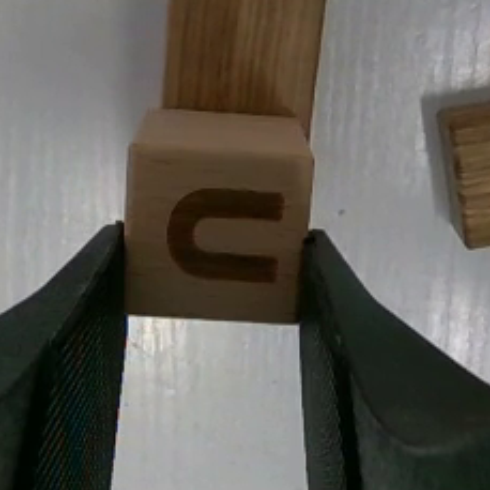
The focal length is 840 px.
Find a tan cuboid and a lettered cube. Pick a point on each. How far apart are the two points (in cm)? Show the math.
Tan cuboid: at (247, 28), depth ≈ 15.7 cm
Lettered cube: at (221, 234), depth ≈ 13.5 cm
Offset in the image plane ≈ 3.6 cm
Depth offset = 15.7 − 13.5 = 2.2 cm
Distance = √(offset in the image plane² + depth offset²) = √(3.6² + 2.2²) = 4.2 cm
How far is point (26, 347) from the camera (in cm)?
9.0
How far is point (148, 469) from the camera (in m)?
0.220
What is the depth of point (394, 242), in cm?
20.1
